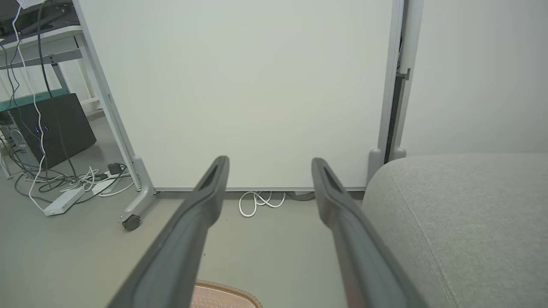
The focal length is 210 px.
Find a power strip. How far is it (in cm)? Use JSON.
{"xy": [64, 201], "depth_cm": 102.4}
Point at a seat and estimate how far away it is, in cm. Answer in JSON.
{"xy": [462, 214], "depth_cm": 28.5}
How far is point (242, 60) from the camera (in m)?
0.663
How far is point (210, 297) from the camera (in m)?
0.451
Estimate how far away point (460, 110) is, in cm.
63.1
